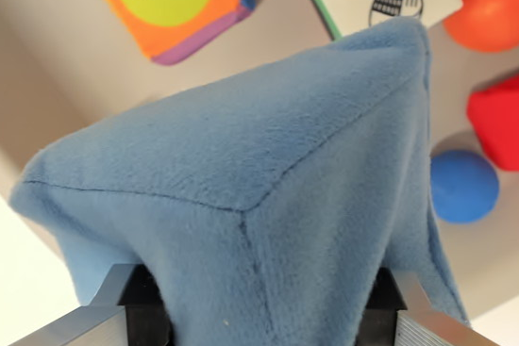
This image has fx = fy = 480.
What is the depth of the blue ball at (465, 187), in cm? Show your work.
True size ≈ 5.9 cm
Edge pixels: (465, 151), (465, 222)
Apparent size = 222 - 151 = 71 px
Depth = focal length · true size / apparent size = 480 · 5.9 / 71 = 39.9 cm
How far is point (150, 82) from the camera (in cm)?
41.2
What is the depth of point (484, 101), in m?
0.39
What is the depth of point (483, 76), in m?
0.41
